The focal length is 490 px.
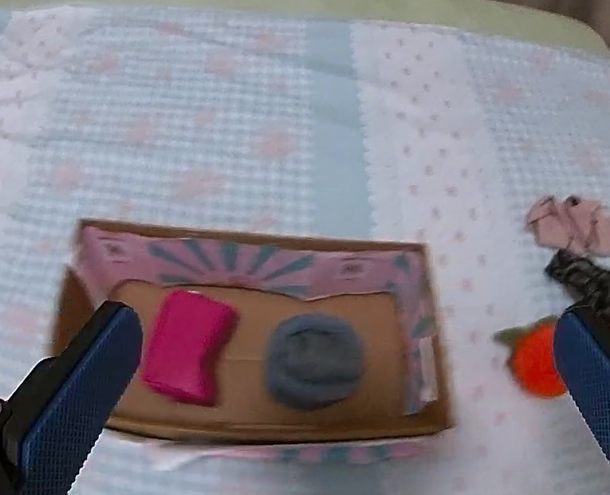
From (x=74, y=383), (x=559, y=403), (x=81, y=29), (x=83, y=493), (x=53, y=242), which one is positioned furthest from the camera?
(x=81, y=29)

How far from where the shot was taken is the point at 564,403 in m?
0.455

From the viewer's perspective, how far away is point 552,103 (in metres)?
0.672

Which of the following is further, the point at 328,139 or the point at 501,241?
the point at 328,139

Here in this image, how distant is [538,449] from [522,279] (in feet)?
0.654

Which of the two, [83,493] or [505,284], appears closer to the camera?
[83,493]

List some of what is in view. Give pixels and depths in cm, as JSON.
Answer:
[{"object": "grey round plush", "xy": [316, 360], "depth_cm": 40.2}, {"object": "orange plush fruit", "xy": [539, 360], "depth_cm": 42.6}, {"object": "magenta soft block", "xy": [188, 347], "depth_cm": 42.7}, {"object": "open cardboard box", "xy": [425, 312], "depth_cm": 41.7}]

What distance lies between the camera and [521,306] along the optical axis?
0.512 meters

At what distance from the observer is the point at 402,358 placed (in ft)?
1.559

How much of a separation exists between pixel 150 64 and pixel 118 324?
63.8 cm

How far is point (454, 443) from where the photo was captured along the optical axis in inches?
17.23

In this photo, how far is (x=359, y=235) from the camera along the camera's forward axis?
54.5cm

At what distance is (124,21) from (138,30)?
38 millimetres

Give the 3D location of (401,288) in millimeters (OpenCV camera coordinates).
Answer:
(94, 41, 477)

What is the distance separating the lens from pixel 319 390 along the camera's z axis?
40.3 cm

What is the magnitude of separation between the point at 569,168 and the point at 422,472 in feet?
1.495

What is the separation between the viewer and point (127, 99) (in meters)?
0.620

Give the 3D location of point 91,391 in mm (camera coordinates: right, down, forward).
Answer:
(-45, 32, 94)
